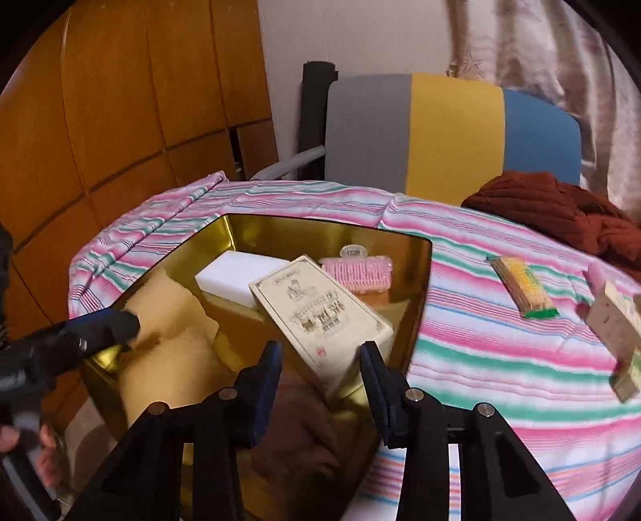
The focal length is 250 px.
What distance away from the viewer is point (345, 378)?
13.2 centimetres

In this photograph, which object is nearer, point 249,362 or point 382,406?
point 382,406

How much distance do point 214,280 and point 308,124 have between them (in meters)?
1.10

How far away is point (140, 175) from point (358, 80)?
37.84 inches

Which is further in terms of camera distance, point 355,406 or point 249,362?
point 249,362

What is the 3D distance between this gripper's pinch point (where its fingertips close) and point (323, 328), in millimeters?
13

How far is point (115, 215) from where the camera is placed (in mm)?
652

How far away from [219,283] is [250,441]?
0.663 ft

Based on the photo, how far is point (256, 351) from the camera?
203 millimetres

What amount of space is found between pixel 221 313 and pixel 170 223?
0.39 meters

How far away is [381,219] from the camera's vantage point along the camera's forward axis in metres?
0.35

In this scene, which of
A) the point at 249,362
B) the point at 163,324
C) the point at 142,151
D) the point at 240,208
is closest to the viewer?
the point at 163,324

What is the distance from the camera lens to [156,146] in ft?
2.36

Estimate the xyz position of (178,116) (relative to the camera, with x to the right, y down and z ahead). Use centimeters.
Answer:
(-60.3, -70.8, 74.6)

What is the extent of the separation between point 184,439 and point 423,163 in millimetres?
991

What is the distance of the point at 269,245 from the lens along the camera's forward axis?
0.31m

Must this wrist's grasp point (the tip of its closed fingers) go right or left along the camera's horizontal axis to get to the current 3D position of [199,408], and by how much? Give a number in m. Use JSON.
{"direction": "left", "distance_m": 0.042}

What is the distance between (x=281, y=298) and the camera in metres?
0.16

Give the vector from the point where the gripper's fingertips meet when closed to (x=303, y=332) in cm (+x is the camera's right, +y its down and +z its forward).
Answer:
(-1.0, -0.8, 0.9)

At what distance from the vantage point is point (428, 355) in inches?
7.19

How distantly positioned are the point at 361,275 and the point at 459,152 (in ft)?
2.71

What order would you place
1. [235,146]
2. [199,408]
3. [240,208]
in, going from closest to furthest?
[199,408] < [240,208] < [235,146]

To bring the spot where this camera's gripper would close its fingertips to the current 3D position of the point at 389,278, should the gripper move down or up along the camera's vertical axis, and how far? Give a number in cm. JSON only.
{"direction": "up", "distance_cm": 3.9}

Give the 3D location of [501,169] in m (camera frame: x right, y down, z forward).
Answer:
(0.659, -0.408, 0.645)

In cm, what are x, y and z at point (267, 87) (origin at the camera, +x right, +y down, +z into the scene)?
(-31.5, -117.0, 112.2)

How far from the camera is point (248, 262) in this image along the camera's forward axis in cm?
26.1
